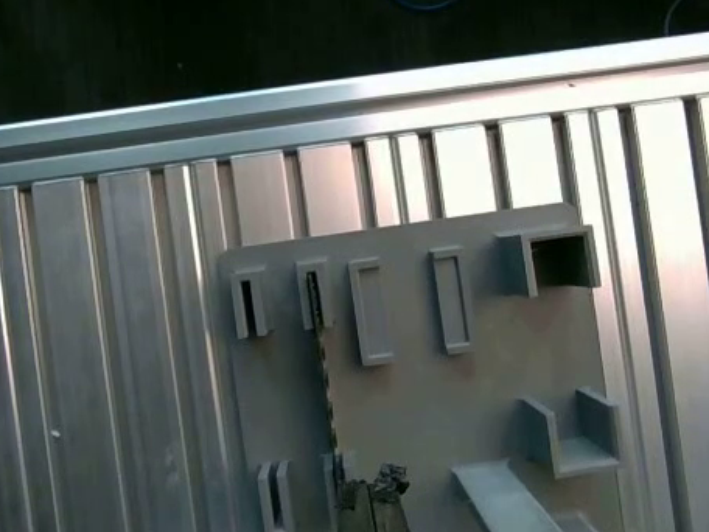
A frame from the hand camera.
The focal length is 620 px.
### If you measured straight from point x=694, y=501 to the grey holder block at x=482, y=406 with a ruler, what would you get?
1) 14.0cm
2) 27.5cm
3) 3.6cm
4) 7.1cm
1

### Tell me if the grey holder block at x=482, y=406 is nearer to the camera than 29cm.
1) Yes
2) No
2

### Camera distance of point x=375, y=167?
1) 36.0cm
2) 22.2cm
1

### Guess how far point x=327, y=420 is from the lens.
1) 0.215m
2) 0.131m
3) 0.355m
3

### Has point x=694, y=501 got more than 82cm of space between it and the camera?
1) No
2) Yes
1

